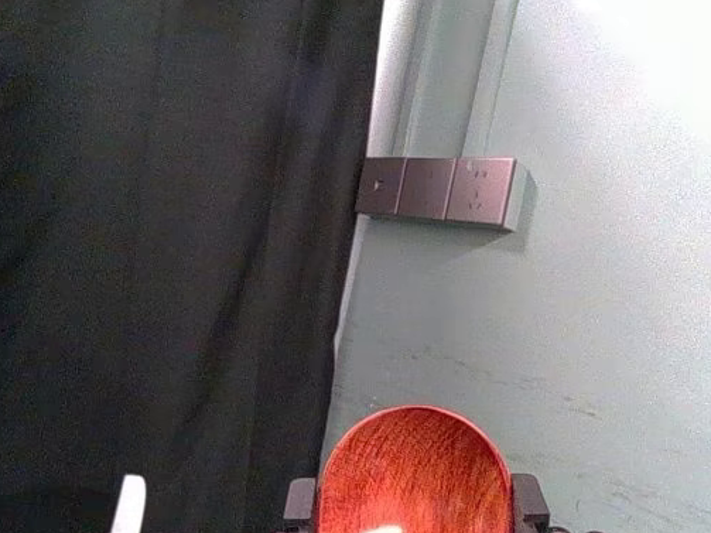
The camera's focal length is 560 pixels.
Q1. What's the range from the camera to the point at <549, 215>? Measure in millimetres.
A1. 697 mm.

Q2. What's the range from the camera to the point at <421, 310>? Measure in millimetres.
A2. 812 mm.

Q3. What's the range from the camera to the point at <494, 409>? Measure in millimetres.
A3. 709 mm.

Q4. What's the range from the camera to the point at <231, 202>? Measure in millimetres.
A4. 837 mm.

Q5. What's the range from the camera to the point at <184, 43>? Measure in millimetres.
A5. 784 mm.

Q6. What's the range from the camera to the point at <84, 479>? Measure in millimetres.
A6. 781 mm.

